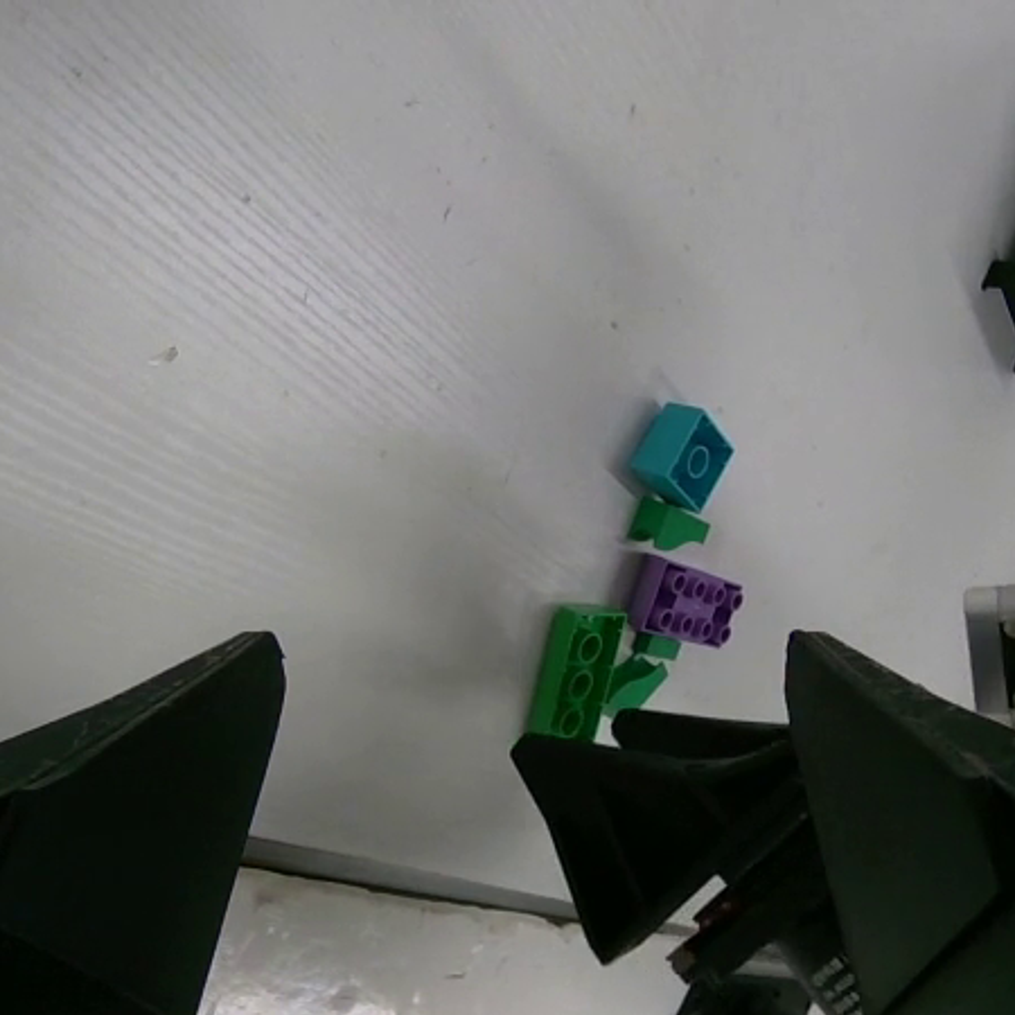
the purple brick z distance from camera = 378 mm
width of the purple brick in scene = 30 mm
